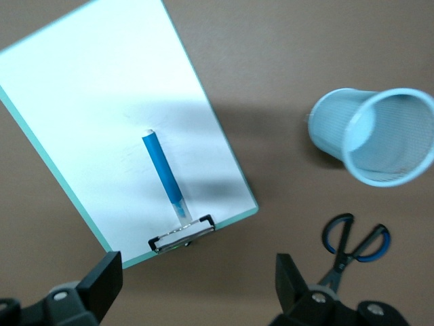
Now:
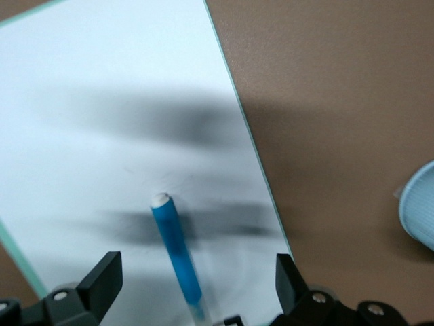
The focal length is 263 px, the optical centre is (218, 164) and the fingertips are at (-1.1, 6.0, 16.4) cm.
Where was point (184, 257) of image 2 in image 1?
[166, 169]
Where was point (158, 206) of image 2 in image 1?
[146, 135]
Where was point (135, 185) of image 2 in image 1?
[131, 125]
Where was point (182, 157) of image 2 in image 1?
[159, 104]
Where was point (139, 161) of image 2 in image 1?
[132, 109]
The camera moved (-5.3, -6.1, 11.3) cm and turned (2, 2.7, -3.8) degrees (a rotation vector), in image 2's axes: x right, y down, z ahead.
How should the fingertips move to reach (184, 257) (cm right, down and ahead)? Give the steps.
Match in image 1: (166, 169)
Lens distortion: small
Corrected for the turn = (166, 169) rotated by (-2, -2.7, 3.8) degrees = (152, 174)
Disparity in y = 174 - 257 = -83 px
Pixels from centre = 174 - 164 = 10 px
Depth = (focal length × move down - pixels from centre × move ahead) / disparity = (263 × (-6.1) - 10 × 11.3) / (-83) = (-1604.3 - 113) / (-83) = -1717.3 / (-83) = 20.7 cm
Right of the camera = (x - centre x) × depth / focal length = (184 - 218) × 20.7 / 263 = -2.7 cm
Down from the camera = (y - centre y) × depth / focal length = (257 - 164) × 20.7 / 263 = 7.3 cm
From the fingertips = (right, down, depth) - fingertips = (-2.7, 7.3, 20.7) - (-1.1, 6.0, 16.4) = (-1.6, 1.3, 4.3) cm
Between the fingers? no
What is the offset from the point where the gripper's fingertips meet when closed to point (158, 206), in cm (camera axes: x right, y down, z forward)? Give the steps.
Match in image 1: (146, 135)
Lens distortion: small
Corrected for the turn = (146, 135) rotated by (-2, -2.7, 3.8) degrees = (135, 139)
Disparity in y = 139 - 206 = -67 px
Pixels from centre = 139 - 164 = -25 px
Depth = (focal length × move down - pixels from centre × move ahead) / disparity = (263 × (-6.1) - (-25) × 11.3) / (-67) = (-1604.3 - (-282.5)) / (-67) = -1321.8 / (-67) = 19.7 cm
Right of the camera = (x - centre x) × depth / focal length = (158 - 218) × 19.7 / 263 = -4.5 cm
Down from the camera = (y - centre y) × depth / focal length = (206 - 164) × 19.7 / 263 = 3.1 cm
From the fingertips = (right, down, depth) - fingertips = (-4.5, 3.1, 19.7) - (-1.1, 6.0, 16.4) = (-3.4, -2.9, 3.3) cm
Between the fingers? no
